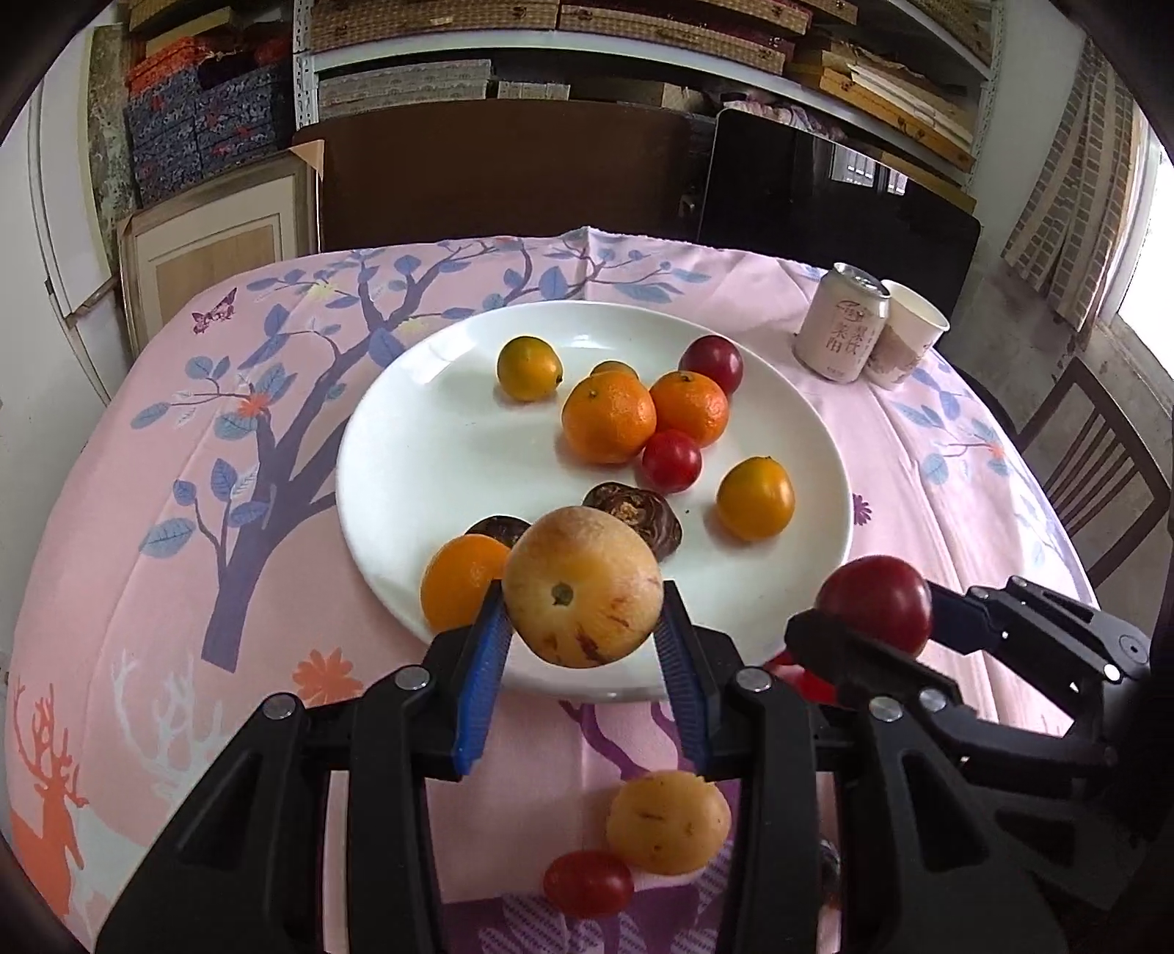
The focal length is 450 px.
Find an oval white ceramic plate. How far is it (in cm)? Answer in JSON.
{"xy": [438, 452], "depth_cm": 22.9}
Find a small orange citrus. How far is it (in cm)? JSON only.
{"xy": [454, 584], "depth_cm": 12.9}
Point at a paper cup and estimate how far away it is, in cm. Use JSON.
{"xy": [915, 326], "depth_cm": 27.9}
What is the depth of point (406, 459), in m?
0.22
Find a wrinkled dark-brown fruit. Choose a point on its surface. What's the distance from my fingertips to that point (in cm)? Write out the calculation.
Where the fingertips would meet: at (579, 601), depth ~ 13.1 cm
Wrinkled dark-brown fruit: at (646, 511), depth ~ 18.8 cm
Forward = object depth - fingertip depth = 18.8 - 13.1 = 5.7 cm
Right of the fingertips ~ 2.8 cm
Down from the fingertips ~ -2.3 cm
Distance = sqrt(forward**2 + right**2 + down**2) = sqrt(5.7**2 + 2.8**2 + (-2.3)**2) = 6.8 cm
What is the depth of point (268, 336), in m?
0.30
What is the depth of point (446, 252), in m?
0.39
